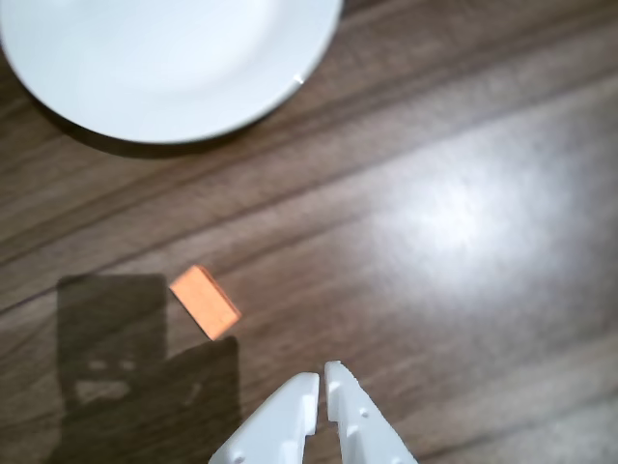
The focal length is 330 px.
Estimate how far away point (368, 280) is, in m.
0.178
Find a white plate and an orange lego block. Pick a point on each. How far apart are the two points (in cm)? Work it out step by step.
White plate: at (164, 72), depth ~ 19.1 cm
Orange lego block: at (196, 289), depth ~ 17.3 cm
Offset in the image plane ~ 12.4 cm
Depth offset = 19.1 - 17.3 = 1.8 cm
Total distance = sqrt(offset in the image plane**2 + depth offset**2) = sqrt(12.4**2 + 1.8**2) = 12.5 cm
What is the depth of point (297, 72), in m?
0.172
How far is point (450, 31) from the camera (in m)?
0.192
